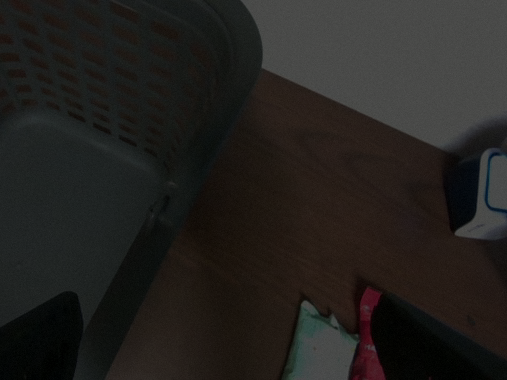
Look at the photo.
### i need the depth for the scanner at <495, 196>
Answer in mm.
517mm.

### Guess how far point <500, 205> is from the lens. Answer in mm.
517mm.

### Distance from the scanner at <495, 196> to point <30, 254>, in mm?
626mm.

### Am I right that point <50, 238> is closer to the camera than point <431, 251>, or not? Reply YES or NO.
YES.

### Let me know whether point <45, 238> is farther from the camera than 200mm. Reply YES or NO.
YES.

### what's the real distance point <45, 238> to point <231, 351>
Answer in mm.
262mm.

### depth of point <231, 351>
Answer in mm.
408mm.

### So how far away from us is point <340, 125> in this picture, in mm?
582mm.

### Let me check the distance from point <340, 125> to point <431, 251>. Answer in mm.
239mm.

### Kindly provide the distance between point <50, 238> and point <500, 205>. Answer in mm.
609mm.

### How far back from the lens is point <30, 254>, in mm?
382mm.

